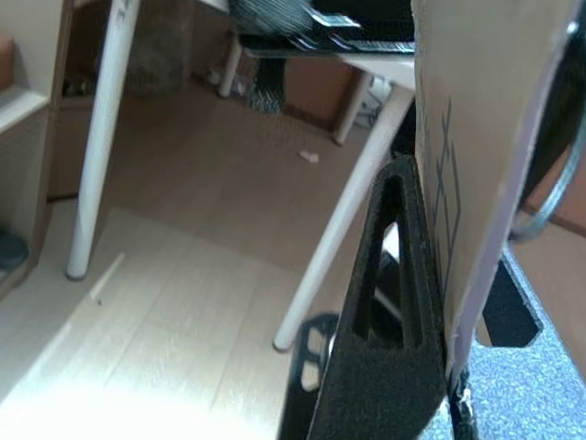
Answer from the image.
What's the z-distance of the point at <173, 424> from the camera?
1.13 m or so.
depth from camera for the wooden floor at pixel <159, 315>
The depth is 1.31 m.
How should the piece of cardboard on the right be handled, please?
Hold it gently by its edges so that it doesn't bend or crush.
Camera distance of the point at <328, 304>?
The camera is 1.49 m from the point at <328, 304>.
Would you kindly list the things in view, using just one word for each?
Floor, legs, cardboard, shelf, gripper
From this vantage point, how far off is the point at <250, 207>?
Maybe 1.72 m.
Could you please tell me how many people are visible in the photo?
None
